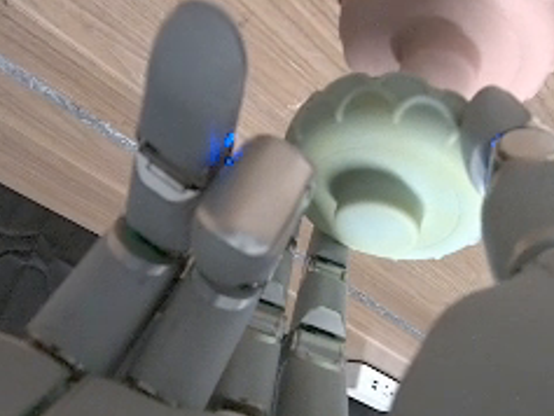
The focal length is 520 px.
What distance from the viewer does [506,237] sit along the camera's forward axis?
8.5 cm

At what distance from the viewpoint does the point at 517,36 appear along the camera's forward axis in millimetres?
168

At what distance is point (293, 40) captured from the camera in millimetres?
282

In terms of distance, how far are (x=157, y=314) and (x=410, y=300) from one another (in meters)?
0.482

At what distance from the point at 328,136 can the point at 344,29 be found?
6.0cm

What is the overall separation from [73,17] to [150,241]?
0.262 m

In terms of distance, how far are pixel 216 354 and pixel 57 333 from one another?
2.7 cm

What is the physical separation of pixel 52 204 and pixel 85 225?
0.047m

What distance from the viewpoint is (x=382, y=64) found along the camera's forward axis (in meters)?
0.184

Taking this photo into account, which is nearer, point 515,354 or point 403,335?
point 515,354

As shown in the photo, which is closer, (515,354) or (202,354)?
(515,354)

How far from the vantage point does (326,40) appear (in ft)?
0.902

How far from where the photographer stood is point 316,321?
0.141 metres

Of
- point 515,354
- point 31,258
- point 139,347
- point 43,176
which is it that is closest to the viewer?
point 515,354

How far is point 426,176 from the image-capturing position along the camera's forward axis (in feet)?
0.436

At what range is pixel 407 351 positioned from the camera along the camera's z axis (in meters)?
0.707

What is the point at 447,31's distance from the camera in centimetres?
16.7

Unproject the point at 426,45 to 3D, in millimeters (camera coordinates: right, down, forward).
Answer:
(46, -45, 168)

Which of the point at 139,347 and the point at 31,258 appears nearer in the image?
the point at 139,347

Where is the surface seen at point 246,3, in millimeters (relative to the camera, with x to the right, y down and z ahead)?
(-14, -90, 270)

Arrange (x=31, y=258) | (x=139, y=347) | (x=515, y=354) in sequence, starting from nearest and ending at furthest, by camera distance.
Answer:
(x=515, y=354) → (x=139, y=347) → (x=31, y=258)

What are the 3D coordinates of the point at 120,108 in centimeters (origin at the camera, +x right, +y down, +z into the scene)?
(-11.2, -6.4, 39.0)

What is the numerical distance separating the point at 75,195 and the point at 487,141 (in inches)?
20.58
